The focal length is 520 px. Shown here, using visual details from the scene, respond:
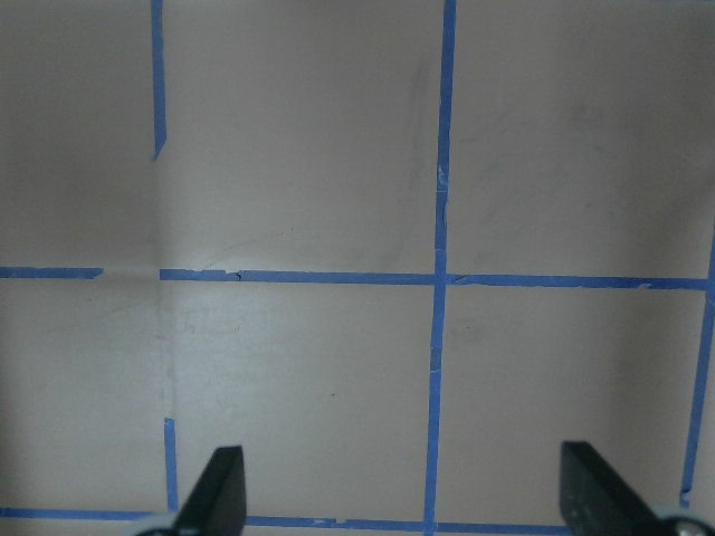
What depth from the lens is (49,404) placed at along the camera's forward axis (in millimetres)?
487

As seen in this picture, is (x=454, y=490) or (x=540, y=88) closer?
(x=540, y=88)

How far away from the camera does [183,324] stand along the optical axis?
0.471 meters

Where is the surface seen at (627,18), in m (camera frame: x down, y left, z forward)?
(-0.203, -0.217, 0.419)

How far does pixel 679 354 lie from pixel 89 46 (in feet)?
1.892

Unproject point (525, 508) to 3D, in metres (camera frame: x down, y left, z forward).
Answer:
(0.227, -0.156, 0.489)

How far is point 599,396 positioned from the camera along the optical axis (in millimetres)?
470

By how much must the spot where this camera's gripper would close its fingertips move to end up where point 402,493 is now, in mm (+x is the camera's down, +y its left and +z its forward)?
(155, -29, 330)

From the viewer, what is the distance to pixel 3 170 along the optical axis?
45.3 centimetres

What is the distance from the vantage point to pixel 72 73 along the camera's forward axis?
438 millimetres

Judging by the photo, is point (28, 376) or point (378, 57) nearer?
point (378, 57)

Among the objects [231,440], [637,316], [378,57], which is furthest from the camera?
[231,440]

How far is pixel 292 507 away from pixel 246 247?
0.253m

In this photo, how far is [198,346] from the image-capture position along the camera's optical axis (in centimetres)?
47.4

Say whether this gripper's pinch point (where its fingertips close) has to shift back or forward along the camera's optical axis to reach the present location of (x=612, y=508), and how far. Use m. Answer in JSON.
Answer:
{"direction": "back", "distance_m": 0.047}

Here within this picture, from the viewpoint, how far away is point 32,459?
19.54 inches

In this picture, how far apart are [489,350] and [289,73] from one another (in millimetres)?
296

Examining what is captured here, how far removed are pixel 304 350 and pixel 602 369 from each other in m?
0.269

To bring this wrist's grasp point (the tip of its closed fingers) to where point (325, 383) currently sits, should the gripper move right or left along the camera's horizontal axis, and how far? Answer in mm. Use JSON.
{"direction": "left", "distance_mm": 43}

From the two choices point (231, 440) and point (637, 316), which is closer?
point (637, 316)

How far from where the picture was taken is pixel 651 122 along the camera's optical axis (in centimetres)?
43.2

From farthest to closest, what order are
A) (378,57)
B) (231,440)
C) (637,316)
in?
(231,440)
(637,316)
(378,57)

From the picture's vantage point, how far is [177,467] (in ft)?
1.617

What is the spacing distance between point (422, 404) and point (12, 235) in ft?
1.310

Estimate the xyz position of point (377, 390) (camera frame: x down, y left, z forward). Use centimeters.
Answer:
(11.2, -1.6, 47.5)

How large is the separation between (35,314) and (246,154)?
245mm

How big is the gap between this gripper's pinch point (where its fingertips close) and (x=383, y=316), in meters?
0.305
